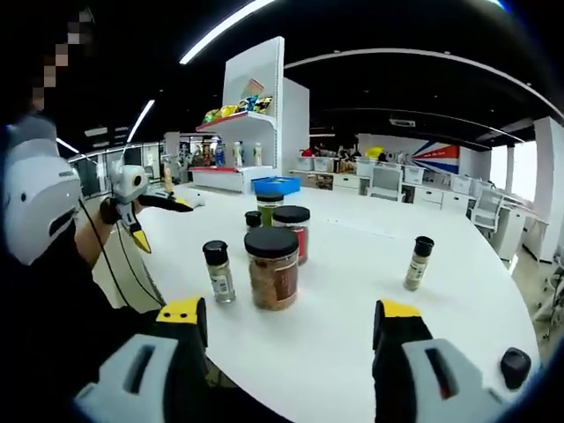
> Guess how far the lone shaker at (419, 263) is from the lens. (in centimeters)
28.8
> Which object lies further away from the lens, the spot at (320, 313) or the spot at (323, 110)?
spot at (323, 110)
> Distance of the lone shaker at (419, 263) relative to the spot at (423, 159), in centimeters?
819.4
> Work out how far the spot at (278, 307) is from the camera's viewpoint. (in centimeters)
28.2
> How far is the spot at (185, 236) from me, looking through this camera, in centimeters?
54.1
